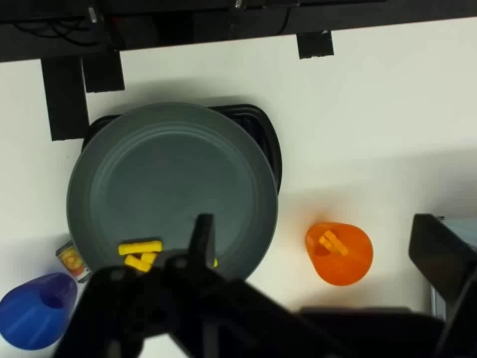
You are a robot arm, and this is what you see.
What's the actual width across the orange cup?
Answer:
7.7 centimeters, roughly.
